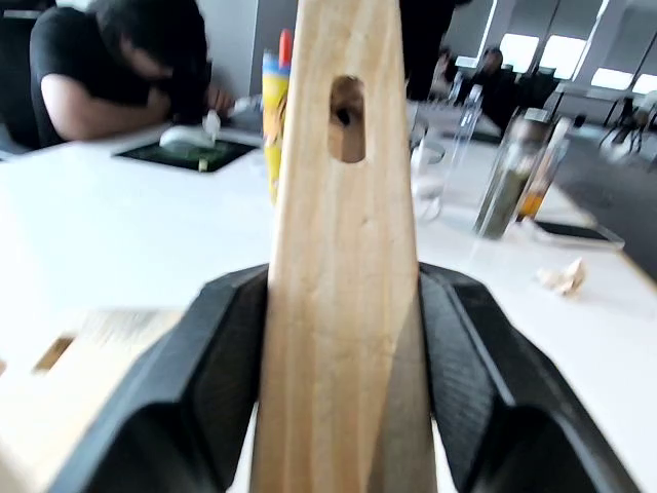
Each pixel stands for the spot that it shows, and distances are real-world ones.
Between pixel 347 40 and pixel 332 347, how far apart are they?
0.305ft

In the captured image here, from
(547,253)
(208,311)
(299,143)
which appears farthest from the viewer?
(547,253)

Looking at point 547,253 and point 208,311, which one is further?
point 547,253

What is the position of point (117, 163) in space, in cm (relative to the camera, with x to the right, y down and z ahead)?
(-42.9, -19.4, 62.0)

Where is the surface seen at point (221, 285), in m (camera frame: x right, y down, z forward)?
(-0.027, 0.006, 0.074)

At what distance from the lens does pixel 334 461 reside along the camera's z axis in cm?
6.7

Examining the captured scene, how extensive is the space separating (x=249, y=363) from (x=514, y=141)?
0.518 m

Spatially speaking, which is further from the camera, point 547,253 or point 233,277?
point 547,253

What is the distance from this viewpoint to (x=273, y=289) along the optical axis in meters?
0.079

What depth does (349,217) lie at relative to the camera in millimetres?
85

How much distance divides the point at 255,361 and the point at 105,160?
29.22 inches

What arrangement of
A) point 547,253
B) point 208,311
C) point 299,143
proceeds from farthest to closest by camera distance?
point 547,253, point 299,143, point 208,311

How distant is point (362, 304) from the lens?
7.7cm

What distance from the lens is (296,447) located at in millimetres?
68

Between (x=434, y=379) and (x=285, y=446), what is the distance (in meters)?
0.036

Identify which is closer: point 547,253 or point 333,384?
point 333,384

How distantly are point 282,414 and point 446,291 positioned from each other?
0.045 meters

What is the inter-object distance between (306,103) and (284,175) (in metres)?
0.024

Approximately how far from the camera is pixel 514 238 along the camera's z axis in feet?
1.698

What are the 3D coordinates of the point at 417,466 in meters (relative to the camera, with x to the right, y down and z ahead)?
(0.018, 0.045, 0.068)

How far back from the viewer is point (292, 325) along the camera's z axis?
7.6 centimetres

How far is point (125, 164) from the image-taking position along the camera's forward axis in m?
0.620

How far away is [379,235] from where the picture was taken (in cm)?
8.4
